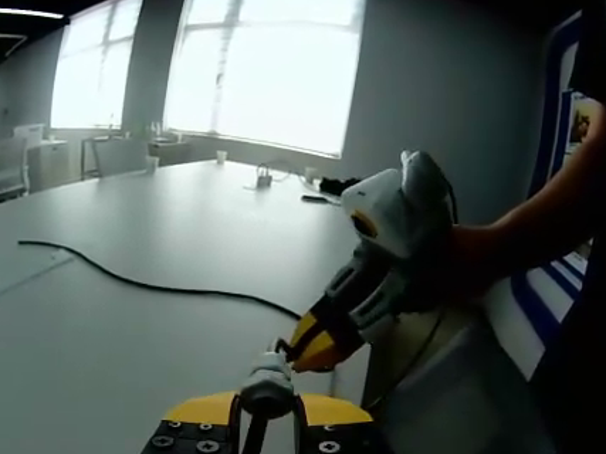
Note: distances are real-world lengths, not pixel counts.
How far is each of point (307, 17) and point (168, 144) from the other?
1.772 metres

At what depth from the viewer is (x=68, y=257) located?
468mm

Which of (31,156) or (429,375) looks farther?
(31,156)

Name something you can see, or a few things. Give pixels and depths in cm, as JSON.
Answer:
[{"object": "gland", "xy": [266, 378], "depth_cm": 10.5}]

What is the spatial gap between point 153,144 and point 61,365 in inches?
104.19

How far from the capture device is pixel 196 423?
0.077 m

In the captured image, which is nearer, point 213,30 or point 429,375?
point 429,375

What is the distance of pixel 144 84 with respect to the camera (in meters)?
2.782

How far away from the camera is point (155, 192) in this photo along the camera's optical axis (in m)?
1.029

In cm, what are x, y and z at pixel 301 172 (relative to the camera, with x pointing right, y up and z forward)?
(-0.7, 46.5, 252.2)

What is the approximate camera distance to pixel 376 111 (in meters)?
2.283

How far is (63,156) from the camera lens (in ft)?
8.829

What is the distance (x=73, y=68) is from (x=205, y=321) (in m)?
4.915

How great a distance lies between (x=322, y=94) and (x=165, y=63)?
176.6cm

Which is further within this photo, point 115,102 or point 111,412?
point 115,102

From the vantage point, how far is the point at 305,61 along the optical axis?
239.0cm

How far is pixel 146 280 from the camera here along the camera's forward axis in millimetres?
470

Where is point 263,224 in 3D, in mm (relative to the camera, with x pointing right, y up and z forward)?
(-118, 7, 886)
